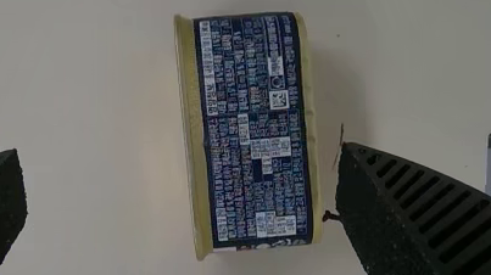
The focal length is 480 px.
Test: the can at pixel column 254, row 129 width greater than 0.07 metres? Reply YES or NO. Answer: NO
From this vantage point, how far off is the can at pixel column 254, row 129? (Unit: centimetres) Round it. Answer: About 19 centimetres.
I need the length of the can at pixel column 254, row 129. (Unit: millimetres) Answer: I make the can at pixel column 254, row 129 about 92 millimetres.
